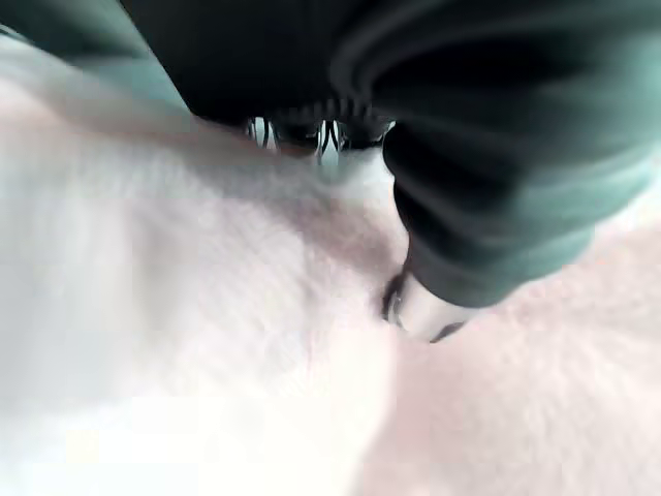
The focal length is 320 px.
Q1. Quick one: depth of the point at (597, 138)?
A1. about 4.0 centimetres

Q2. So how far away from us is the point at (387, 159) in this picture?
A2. about 6.8 centimetres

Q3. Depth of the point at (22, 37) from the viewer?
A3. about 19.1 centimetres

